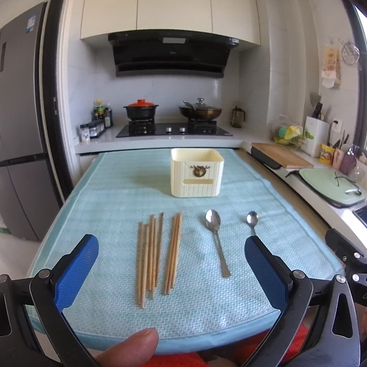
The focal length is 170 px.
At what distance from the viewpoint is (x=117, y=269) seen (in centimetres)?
31.0

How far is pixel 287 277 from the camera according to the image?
2.56 inches

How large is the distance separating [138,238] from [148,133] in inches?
31.07

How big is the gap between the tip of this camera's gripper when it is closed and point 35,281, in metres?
0.100

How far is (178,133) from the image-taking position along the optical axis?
1.055 meters

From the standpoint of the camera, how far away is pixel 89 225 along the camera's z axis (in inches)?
16.34

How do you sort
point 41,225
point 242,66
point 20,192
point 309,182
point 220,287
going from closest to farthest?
point 220,287 < point 309,182 < point 20,192 < point 41,225 < point 242,66

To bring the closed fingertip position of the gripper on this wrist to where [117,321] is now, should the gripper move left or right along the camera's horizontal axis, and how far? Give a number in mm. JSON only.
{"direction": "left", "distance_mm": 97}

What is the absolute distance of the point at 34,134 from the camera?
2.324 feet

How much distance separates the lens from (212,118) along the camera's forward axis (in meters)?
1.158

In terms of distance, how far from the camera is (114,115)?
132.0cm

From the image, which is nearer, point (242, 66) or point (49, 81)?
point (49, 81)

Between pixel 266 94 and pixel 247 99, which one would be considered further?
pixel 247 99

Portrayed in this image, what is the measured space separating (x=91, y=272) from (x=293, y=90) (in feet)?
4.688

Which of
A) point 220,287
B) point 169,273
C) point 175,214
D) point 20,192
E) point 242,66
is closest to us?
point 220,287

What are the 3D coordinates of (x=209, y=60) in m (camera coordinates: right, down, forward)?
(0.224, -0.955, 1.105)

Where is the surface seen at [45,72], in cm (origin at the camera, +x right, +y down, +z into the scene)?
(-69.9, -59.4, 55.2)

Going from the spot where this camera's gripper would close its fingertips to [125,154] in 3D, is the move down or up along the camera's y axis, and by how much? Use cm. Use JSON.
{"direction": "up", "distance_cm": 19.1}

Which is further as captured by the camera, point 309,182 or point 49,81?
point 49,81

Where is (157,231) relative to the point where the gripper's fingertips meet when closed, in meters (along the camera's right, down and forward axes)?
(-0.054, 0.081, 0.295)

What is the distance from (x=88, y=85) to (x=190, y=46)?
31.73 inches

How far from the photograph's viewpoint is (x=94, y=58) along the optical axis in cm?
101.3

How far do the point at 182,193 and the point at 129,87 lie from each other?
1158 millimetres

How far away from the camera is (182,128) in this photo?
3.496ft

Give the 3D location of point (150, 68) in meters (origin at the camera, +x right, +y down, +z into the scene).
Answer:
(-0.239, -0.899, 1.121)

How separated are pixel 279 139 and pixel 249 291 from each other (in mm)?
1028

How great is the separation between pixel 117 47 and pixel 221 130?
97.9 cm
